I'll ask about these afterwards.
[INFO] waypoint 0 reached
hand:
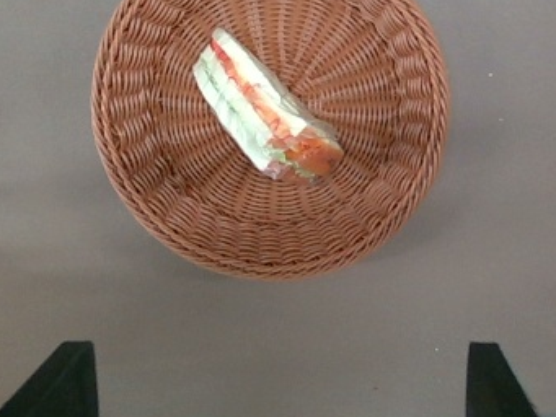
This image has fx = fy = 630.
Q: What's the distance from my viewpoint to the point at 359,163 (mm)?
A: approx. 568 mm
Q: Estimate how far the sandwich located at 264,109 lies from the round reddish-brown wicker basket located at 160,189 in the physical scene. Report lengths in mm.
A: approx. 149 mm
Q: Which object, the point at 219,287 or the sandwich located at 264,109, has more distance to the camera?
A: the point at 219,287
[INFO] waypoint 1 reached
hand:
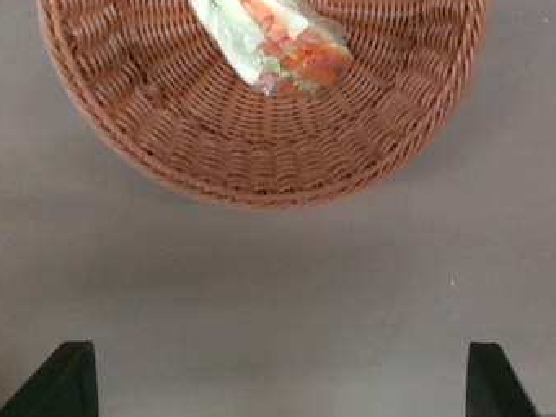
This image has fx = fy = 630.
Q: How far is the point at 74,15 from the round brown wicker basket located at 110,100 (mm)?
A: approx. 61 mm
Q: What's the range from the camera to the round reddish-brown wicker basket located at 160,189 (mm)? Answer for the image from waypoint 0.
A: approx. 568 mm
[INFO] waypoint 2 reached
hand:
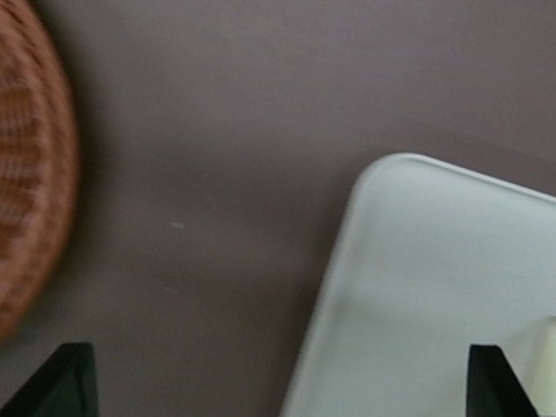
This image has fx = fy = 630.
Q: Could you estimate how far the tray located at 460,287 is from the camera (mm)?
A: approx. 409 mm
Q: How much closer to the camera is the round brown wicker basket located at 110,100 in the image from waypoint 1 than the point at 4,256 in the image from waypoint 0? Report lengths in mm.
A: 178 mm
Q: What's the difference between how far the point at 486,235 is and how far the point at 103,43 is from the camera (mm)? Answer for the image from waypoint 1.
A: approx. 85 mm
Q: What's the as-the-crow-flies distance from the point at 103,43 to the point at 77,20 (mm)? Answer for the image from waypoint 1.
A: approx. 25 mm
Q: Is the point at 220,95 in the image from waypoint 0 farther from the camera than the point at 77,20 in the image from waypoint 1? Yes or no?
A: yes
